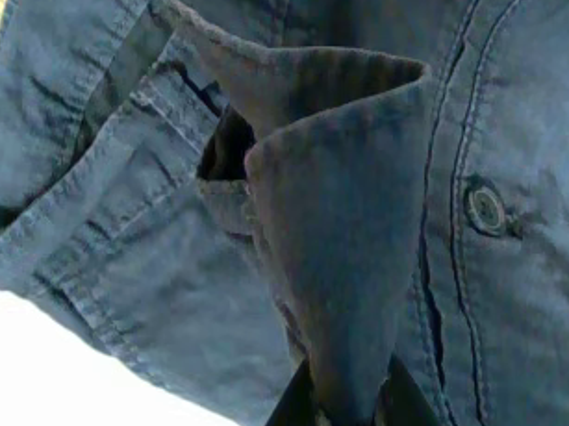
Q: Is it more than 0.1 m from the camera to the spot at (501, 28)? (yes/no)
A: yes
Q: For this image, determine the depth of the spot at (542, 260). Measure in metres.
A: 0.223 m
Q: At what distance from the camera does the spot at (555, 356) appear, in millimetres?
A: 234 mm
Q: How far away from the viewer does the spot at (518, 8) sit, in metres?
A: 0.198 m
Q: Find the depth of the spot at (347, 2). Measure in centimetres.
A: 19.2 cm
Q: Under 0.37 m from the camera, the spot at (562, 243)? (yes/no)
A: yes
